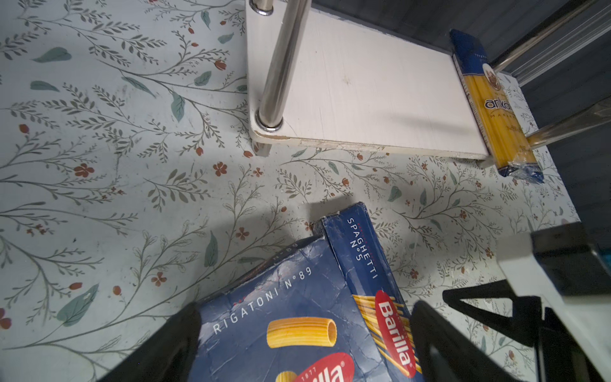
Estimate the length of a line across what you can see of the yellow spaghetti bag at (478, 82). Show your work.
Actual size ≈ 27.9 cm
Endpoints: (454, 29), (523, 179)
Size in the image = √((523 − 454)² + (179 − 29)²) = 165 px
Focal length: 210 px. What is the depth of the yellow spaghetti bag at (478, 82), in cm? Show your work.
Depth = focal length × actual size / size in the image = 210 × 27.9 / 165 = 35.5 cm
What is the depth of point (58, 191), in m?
0.204
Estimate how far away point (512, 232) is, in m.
0.420
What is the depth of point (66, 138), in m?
0.218
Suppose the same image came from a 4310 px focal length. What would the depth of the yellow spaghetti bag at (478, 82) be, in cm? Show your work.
Depth = focal length × actual size / size in the image = 4310 × 27.9 / 165 = 728.8 cm
